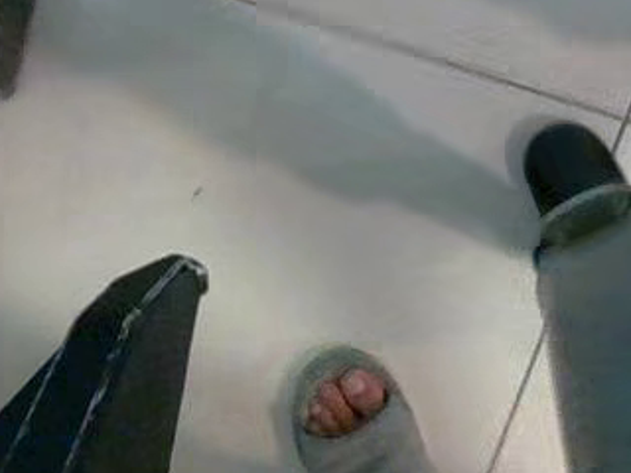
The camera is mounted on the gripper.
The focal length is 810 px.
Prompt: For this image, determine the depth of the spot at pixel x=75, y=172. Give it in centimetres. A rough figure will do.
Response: 72 cm

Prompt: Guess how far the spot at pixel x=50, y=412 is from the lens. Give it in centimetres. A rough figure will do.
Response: 8 cm

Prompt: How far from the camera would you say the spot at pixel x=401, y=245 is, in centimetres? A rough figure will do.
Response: 67 cm

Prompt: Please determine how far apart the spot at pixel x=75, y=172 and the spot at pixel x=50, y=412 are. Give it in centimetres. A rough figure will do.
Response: 68 cm

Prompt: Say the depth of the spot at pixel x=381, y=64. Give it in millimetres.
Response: 638 mm

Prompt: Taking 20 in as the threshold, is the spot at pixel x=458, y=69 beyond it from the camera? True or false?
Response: true

